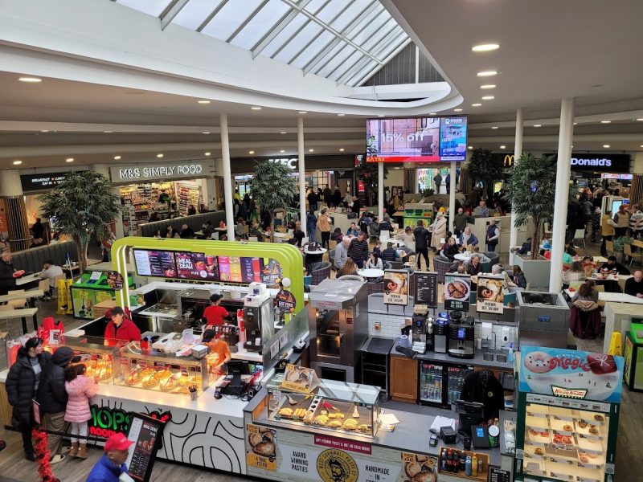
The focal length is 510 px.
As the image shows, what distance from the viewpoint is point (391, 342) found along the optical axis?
7.61 m

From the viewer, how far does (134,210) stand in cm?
2138

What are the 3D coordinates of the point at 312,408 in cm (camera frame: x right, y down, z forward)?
(-10, 186, 565)

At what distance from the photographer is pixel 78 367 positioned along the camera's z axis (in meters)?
6.29

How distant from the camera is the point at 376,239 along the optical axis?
18.3m

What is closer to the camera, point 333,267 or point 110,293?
point 110,293

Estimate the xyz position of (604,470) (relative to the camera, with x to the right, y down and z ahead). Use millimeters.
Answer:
(2697, 2184, 4840)

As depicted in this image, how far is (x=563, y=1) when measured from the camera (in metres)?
3.77

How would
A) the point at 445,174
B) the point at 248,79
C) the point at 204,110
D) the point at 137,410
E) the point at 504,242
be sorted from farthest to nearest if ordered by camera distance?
1. the point at 445,174
2. the point at 504,242
3. the point at 204,110
4. the point at 248,79
5. the point at 137,410

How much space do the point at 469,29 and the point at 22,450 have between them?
7333mm

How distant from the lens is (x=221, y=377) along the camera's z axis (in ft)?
22.0

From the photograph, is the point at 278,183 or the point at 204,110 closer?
the point at 204,110

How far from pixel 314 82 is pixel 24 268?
9643mm

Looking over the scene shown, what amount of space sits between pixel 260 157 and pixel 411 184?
9.26 m

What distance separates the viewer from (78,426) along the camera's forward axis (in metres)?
6.43

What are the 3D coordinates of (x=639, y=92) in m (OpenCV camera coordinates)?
(6.03, -2.81, 9.65)

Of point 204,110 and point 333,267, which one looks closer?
point 204,110

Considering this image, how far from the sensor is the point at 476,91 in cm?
976

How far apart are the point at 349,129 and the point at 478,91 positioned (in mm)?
10513

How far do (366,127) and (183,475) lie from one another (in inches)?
589

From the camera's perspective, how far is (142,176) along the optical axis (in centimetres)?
1914

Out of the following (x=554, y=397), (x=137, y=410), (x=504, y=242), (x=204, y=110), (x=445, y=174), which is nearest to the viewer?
(x=554, y=397)

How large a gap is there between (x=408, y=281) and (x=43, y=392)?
509 centimetres
